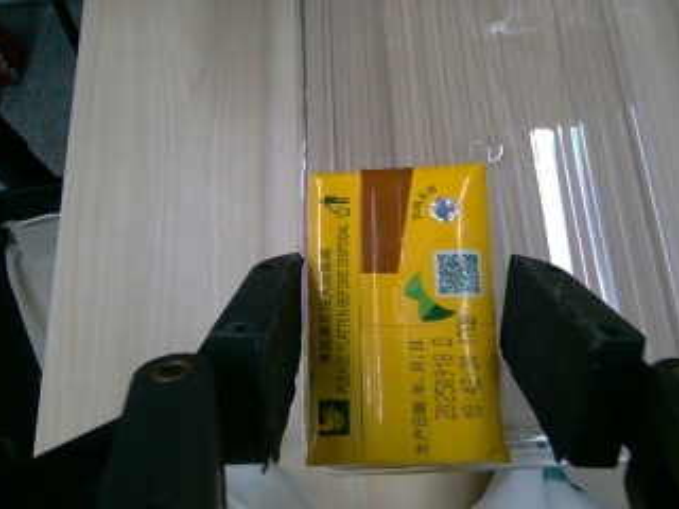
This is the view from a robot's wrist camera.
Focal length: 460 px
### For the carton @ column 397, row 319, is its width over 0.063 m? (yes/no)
no

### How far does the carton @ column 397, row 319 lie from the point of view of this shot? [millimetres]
82 mm

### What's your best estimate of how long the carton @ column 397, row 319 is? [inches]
2.1 in

